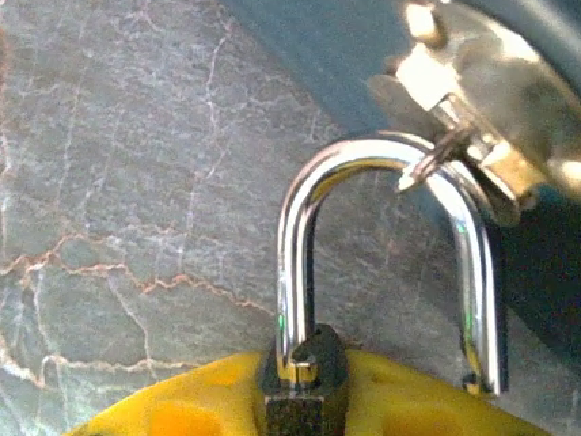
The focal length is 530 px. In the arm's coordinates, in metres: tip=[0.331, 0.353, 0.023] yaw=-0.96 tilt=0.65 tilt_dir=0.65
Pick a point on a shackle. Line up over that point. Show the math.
Shackle: pixel (384, 150)
Spot straight below the gripper: (309, 378)
Error right in the picture ≈ 0.010 m
Error up in the picture ≈ 0.031 m
Picture right, in the arm's axes = (cos(yaw), sin(yaw)) = (cos(-0.96), sin(-0.96)) = (0.574, -0.819)
Picture up, in the arm's axes = (-sin(yaw), cos(yaw)) = (0.819, 0.574)
Move = error right × picture right + error up × picture up = 0.010 × (0.574, -0.819) + 0.031 × (0.819, 0.574) = (0.031, 0.010) m
Goal = tip + move = (0.331, 0.353) + (0.031, 0.010) = (0.362, 0.363) m
Distance to move = √(0.031² + 0.010²) = 0.033 m
Lined up already (within 0.02 m)? 0.033 ≥ 0.02, so no
